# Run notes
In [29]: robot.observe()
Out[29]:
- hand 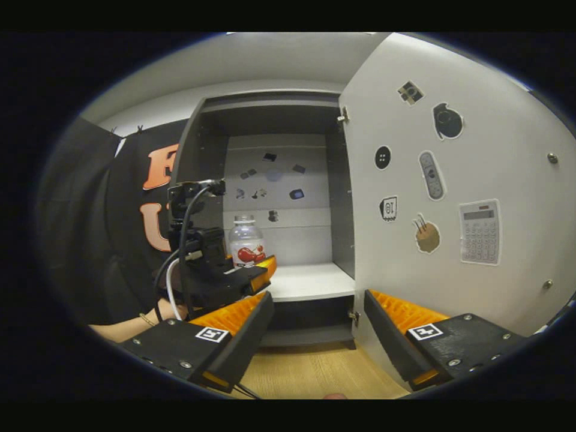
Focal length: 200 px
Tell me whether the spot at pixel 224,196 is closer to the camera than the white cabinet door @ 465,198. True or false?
false
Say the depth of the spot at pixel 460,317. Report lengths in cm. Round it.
5
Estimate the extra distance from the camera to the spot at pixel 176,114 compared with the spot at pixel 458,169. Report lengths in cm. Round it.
107
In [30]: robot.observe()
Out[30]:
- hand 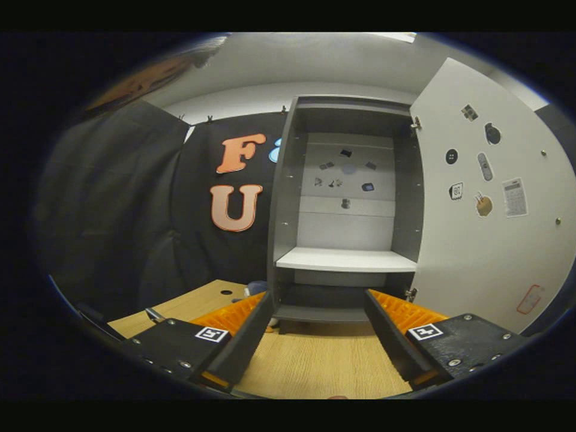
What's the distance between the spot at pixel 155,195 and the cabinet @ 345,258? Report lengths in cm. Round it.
105
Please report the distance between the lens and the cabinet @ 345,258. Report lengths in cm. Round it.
55
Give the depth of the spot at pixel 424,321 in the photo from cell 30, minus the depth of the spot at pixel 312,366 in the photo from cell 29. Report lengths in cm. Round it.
-31
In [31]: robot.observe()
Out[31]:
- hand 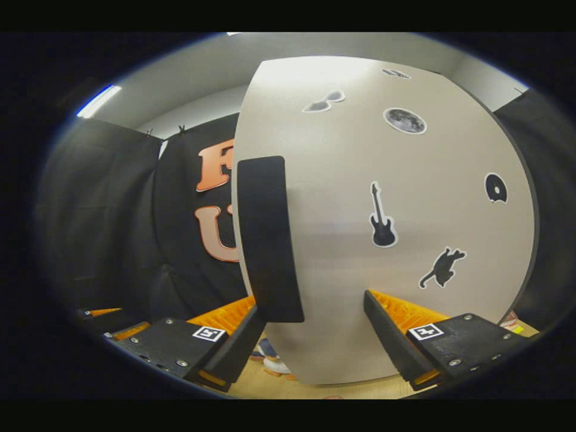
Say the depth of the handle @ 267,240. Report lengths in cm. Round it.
12
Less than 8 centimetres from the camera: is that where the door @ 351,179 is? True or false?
false
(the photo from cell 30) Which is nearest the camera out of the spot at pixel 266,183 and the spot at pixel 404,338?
spot at pixel 404,338
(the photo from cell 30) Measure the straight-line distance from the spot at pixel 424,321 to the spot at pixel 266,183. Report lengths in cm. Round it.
92
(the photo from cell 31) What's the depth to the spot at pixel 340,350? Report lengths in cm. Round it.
15
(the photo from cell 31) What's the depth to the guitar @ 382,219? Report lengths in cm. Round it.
15
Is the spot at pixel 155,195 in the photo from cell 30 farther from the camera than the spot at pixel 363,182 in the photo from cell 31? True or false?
true
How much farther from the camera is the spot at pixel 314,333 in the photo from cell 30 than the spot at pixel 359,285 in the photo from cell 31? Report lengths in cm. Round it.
34
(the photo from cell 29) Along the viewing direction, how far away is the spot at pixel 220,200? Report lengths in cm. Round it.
64
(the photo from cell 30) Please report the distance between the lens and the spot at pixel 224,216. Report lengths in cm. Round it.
98
